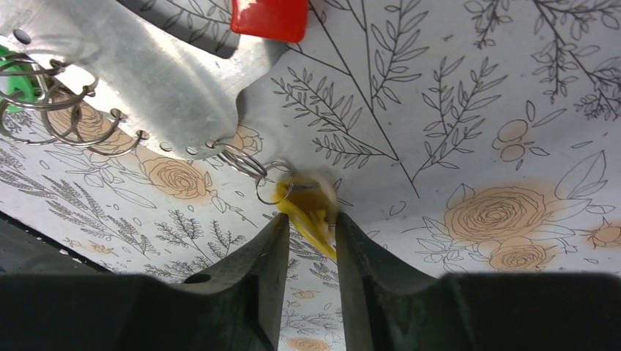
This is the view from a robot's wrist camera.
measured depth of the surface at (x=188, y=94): 11cm
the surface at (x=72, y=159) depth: 14cm
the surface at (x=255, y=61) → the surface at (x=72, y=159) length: 10cm
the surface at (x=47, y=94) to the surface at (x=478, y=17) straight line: 14cm
